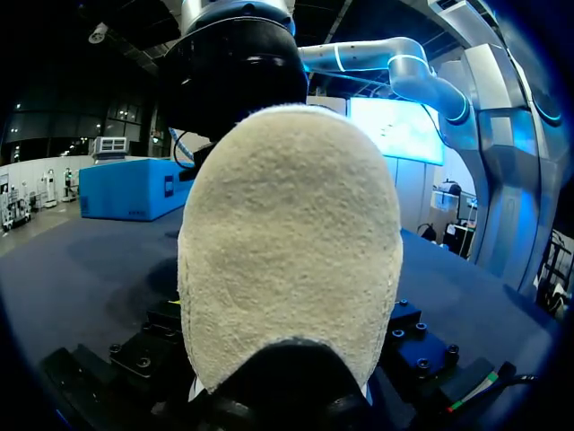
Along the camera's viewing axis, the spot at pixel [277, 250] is 0.043 metres out.
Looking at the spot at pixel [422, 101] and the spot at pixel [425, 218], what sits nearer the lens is the spot at pixel [422, 101].
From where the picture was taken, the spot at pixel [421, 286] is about 0.177 metres away.
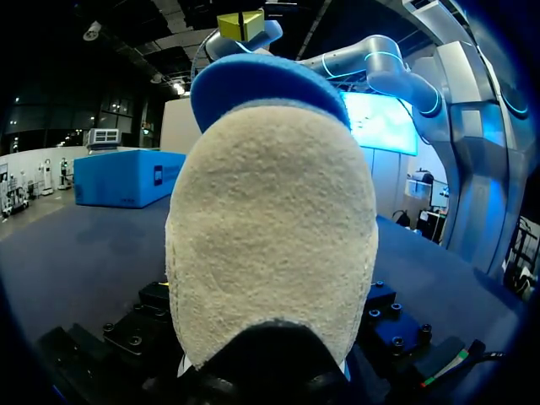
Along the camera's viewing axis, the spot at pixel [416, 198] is 2.140 metres out.
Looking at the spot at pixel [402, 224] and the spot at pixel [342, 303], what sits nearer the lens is the spot at pixel [342, 303].
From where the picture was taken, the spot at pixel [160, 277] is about 0.144 metres away.
